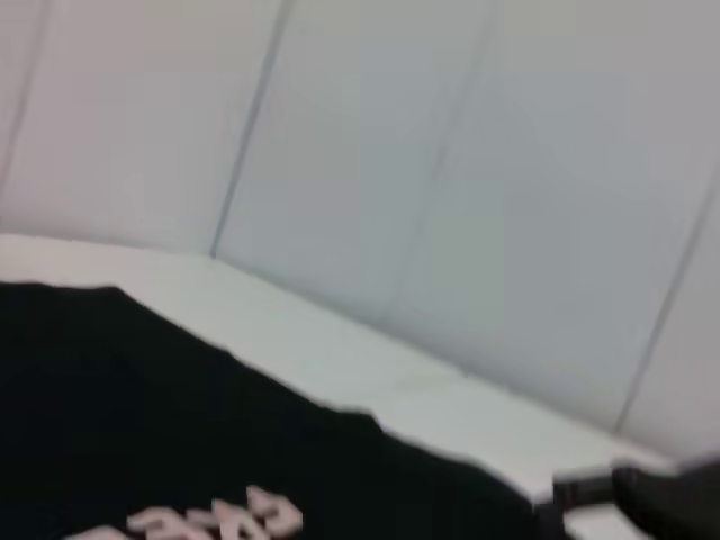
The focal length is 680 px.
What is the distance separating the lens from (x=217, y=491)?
449 mm

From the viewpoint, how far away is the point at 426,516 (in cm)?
48.9

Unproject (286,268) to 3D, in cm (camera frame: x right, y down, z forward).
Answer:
(-11.2, -1.0, 116.2)

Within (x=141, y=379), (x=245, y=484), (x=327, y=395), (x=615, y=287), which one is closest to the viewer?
(x=245, y=484)

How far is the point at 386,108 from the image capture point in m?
1.080

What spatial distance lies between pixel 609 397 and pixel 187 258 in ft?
2.286

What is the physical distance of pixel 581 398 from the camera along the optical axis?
92.0 cm

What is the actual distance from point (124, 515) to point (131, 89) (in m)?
0.797

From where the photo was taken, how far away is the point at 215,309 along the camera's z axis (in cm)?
89.6

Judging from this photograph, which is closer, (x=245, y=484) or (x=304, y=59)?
(x=245, y=484)

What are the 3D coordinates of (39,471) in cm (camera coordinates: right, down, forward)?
(-18.6, 11.8, 41.2)

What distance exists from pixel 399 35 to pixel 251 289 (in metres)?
0.461

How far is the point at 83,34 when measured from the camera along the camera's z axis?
971 mm

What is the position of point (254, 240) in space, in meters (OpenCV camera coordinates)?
(-0.170, -0.060, 1.196)

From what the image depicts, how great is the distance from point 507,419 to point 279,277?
50.1 cm

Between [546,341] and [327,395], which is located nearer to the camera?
[327,395]

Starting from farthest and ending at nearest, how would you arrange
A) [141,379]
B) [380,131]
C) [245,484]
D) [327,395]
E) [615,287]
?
[380,131] > [615,287] > [327,395] > [141,379] > [245,484]

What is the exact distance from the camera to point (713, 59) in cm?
85.6

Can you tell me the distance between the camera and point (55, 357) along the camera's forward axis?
1.893 feet

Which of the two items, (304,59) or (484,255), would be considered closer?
(484,255)

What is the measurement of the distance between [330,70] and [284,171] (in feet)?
0.601

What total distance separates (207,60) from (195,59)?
23 mm

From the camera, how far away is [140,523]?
1.285ft
